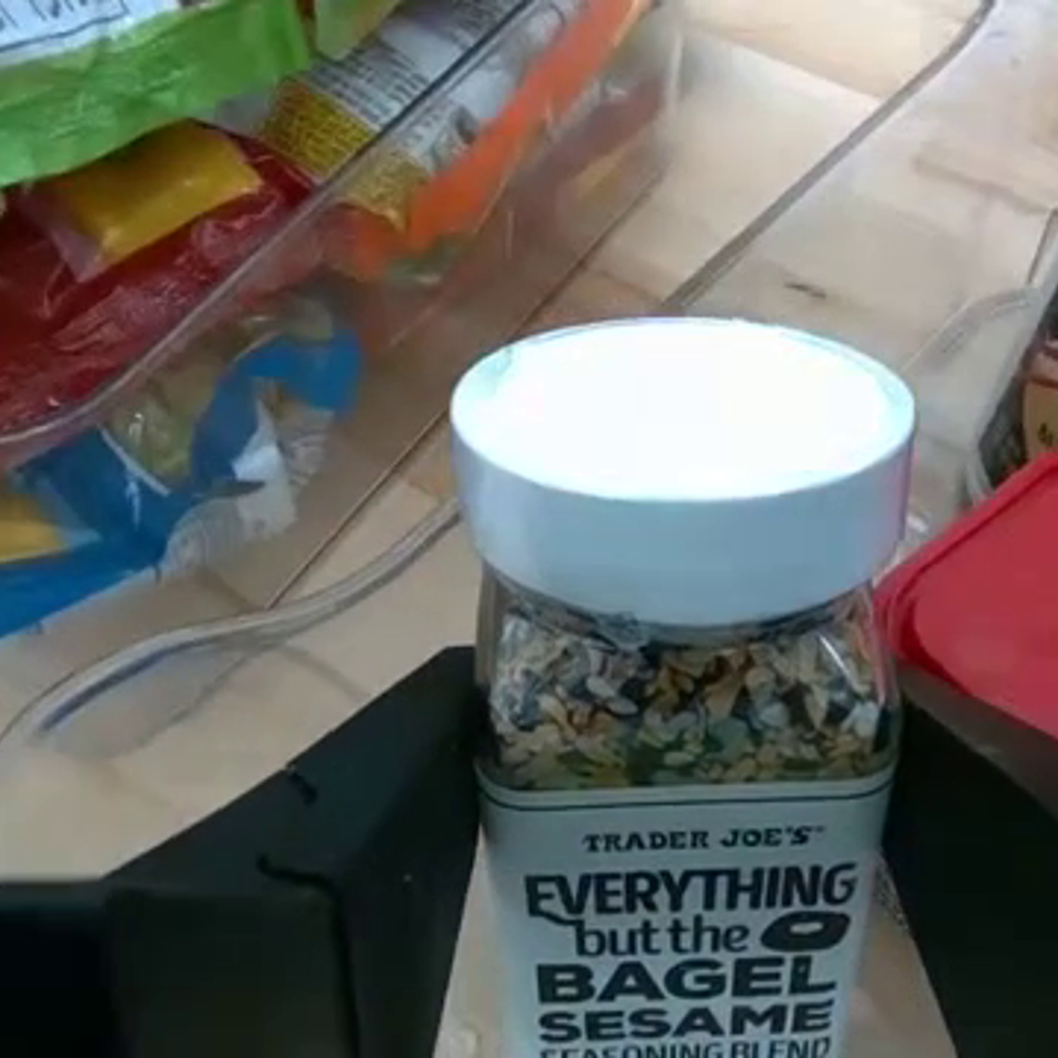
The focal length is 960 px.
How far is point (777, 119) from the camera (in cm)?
27.6
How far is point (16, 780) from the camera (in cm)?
20.2
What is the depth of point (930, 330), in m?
0.237
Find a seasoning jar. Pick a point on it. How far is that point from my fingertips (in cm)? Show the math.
Where the fingertips would meet: at (687, 698), depth ≈ 10.9 cm
Seasoning jar: at (686, 445), depth ≈ 8.4 cm
Ahead = object depth - fingertip depth = 8.4 - 10.9 = -2.5 cm
Right of the fingertips ≈ -0.3 cm
Down from the fingertips ≈ -2.6 cm
Straight-line distance = √(ahead² + right² + down²) = √((-2.5)² + (-0.3)² + (-2.6)²) = 3.6 cm
